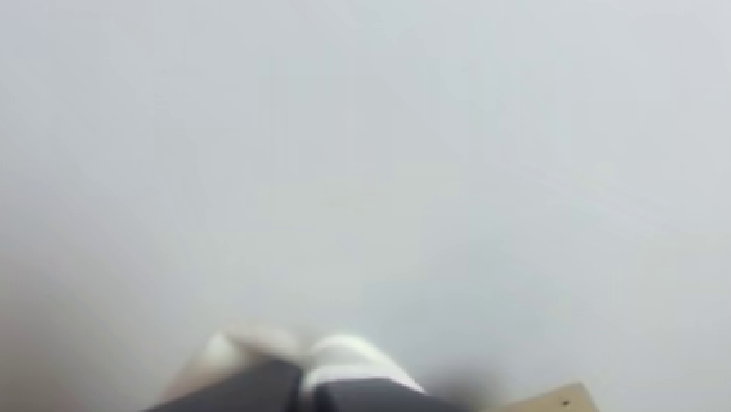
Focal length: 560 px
(1) Tell me the distance between the camera and the spot at pixel (674,218).
Solution: Approximately 20.6 inches
(2) Measure how far the spot at pixel (66,162) and the spot at pixel (615,107) are from each other.
Solution: Approximately 19.6 inches
(3) So which is further, the spot at pixel (372,161) or the spot at pixel (448,360)?
Solution: The spot at pixel (448,360)
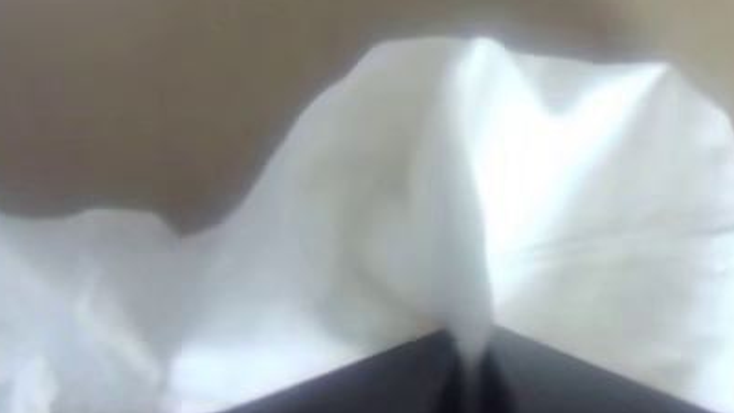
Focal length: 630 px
(4) Tell me the distance between the camera and the spot at pixel (22,89).
Solution: Approximately 15.2 inches
(5) Measure how far the spot at pixel (349,39) and the spot at pixel (100,182) are from each other.
Solution: Approximately 7.4 inches
(6) So which is further, the spot at pixel (292,39) or the spot at pixel (103,72)?
Solution: The spot at pixel (103,72)
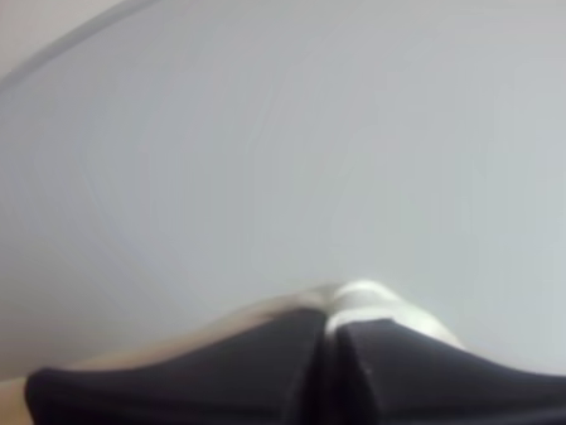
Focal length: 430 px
(7) Tell me the distance between the camera and the spot at pixel (489,143).
Solution: Approximately 21.5 inches
(8) Measure how far the spot at pixel (172,61) and the spot at pixel (489,143) are from each other.
Solution: Approximately 20.1 inches
(9) So which is further, the spot at pixel (75,145) or the spot at pixel (454,218)?
Solution: The spot at pixel (75,145)
